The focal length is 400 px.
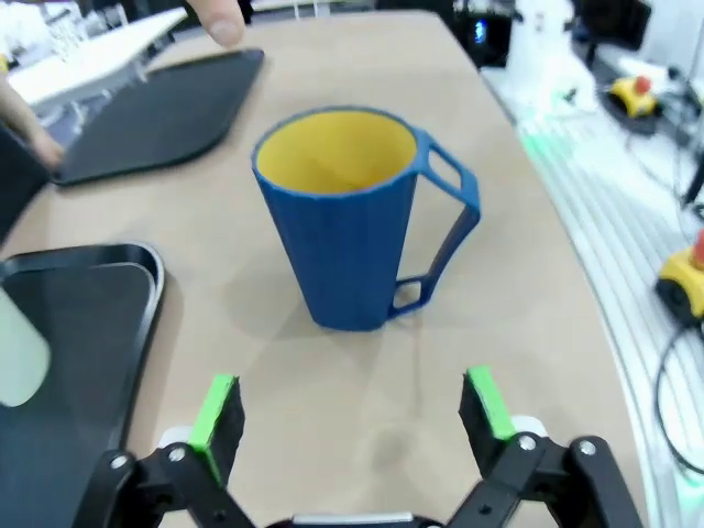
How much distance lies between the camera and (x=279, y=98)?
0.469 metres

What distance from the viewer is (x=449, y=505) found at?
177 mm

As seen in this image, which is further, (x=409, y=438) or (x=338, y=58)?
(x=338, y=58)

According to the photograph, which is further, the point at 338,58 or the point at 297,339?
the point at 338,58

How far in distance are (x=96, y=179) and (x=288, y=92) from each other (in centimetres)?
26.6

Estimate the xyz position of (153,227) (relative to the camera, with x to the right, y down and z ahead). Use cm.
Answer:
(-18.0, -4.0, 33.1)

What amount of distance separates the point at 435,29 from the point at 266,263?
0.609m

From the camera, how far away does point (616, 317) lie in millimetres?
388

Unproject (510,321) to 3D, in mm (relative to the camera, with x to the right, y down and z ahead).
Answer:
(105, 33, 246)

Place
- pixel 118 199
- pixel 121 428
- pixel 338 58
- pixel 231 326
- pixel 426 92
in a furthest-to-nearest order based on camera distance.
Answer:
pixel 338 58
pixel 426 92
pixel 118 199
pixel 231 326
pixel 121 428

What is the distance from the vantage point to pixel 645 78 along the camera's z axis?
0.608 metres

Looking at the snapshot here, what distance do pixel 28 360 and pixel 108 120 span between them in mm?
427

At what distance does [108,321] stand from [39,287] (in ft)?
0.370

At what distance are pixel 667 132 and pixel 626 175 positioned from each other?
29.2 cm

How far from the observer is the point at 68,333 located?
0.256 metres

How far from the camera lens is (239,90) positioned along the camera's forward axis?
1.614 feet

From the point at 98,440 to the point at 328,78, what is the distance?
0.493m

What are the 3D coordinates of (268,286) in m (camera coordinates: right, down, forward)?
(-0.058, 0.011, 0.278)

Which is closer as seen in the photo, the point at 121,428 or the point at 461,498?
the point at 461,498

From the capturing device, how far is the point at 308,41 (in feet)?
2.041

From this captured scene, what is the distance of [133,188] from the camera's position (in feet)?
1.228

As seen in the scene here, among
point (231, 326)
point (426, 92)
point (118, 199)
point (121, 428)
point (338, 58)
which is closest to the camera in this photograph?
point (121, 428)

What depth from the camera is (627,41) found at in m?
1.634
